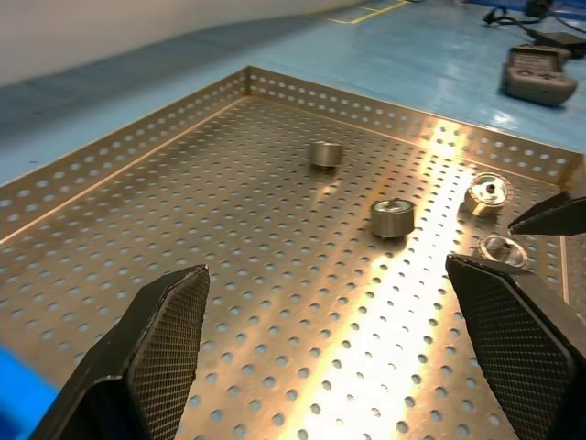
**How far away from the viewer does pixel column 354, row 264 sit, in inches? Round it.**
11in

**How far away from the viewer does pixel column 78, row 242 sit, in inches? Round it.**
11in

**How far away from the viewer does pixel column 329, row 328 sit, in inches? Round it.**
9in

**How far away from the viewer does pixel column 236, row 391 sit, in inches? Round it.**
8in

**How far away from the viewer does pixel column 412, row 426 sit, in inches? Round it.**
8in

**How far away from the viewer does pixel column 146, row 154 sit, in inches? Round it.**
15in

